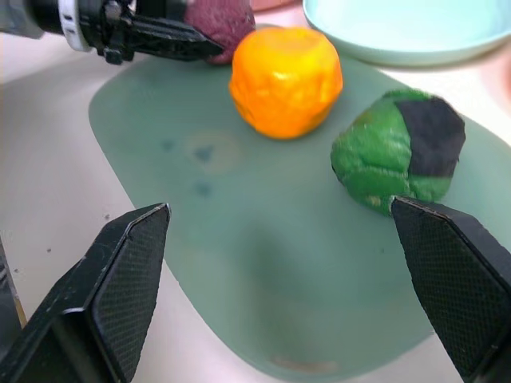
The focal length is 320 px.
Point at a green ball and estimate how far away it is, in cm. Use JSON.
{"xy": [399, 151], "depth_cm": 14.2}
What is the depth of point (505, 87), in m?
0.218
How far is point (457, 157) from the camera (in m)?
0.153
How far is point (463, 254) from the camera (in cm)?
6.7
